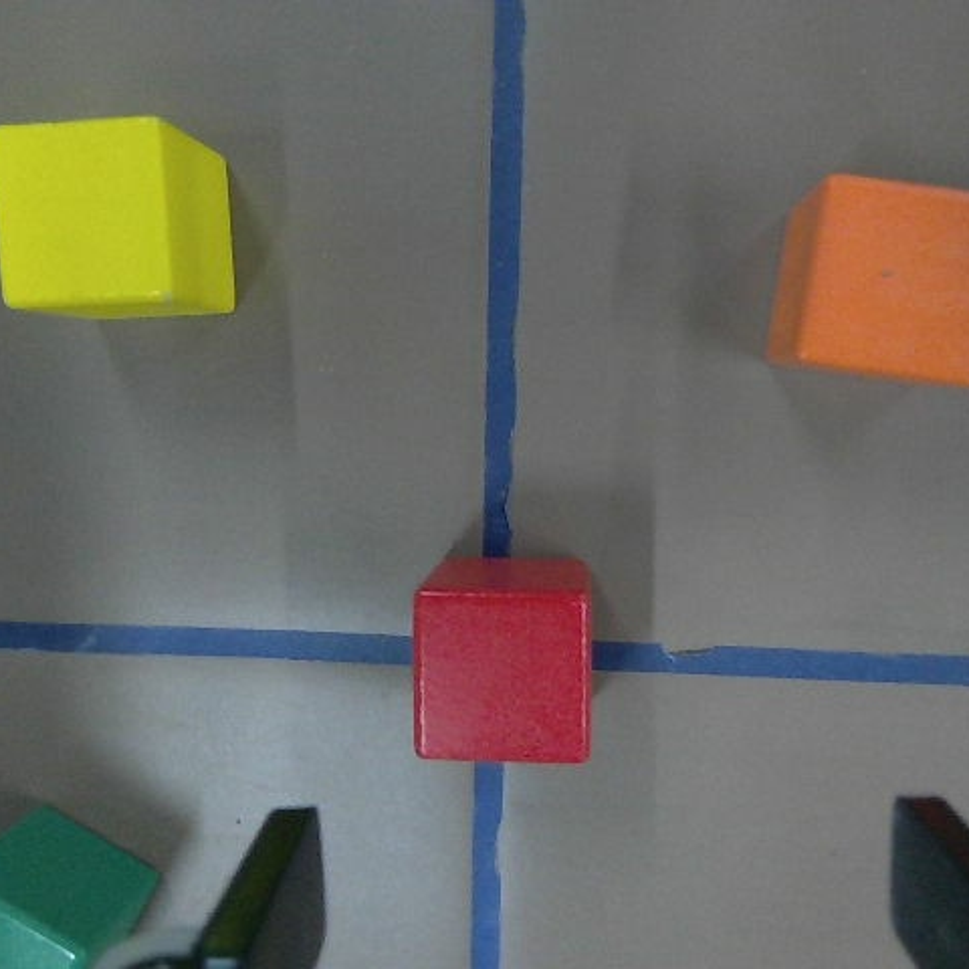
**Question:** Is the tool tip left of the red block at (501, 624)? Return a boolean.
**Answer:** False

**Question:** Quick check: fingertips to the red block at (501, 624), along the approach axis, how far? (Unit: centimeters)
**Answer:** The red block at (501, 624): 9.6 centimeters.

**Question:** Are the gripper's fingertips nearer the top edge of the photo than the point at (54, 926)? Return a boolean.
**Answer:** True.

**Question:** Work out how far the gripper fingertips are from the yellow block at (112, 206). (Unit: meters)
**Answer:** 0.202 meters in a straight line.

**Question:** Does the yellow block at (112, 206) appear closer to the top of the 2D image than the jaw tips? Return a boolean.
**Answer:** True.

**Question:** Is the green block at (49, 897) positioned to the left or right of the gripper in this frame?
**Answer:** Should be left.

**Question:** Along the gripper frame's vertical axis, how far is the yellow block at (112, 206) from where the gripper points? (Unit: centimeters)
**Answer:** It's 12.1 centimeters up.

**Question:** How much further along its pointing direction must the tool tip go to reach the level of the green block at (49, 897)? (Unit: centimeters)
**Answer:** 11.7 centimeters from the fingertips.

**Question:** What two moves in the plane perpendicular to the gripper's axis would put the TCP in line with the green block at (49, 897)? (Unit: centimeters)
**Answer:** Move the gripper 16.0 centimeters left and 8.2 centimeters down.

